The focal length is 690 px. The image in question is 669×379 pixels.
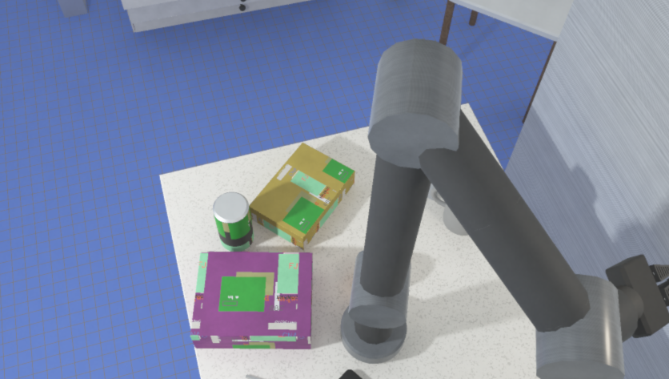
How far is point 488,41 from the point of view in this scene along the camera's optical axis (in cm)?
282.4

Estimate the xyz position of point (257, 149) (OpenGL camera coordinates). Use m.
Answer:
(-0.281, 0.146, -2.510)

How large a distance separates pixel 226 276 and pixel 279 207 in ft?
0.581

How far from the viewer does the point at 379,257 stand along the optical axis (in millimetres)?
936

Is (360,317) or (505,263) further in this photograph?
(360,317)

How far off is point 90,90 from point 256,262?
5.496 feet

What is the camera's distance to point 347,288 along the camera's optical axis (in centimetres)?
130.4

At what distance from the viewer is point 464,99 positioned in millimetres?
2654

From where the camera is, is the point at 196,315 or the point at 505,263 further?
the point at 196,315

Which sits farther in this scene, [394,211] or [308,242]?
[308,242]

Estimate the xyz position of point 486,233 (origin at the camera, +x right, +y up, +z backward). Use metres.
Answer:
(0.156, -0.045, -0.710)

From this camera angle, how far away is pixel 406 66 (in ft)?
2.245

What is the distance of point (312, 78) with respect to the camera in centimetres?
269.7

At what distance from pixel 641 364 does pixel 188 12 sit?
2054mm

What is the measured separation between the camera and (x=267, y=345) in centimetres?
122.2

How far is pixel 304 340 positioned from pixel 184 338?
40.32 inches

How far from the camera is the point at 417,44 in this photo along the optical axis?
696 mm
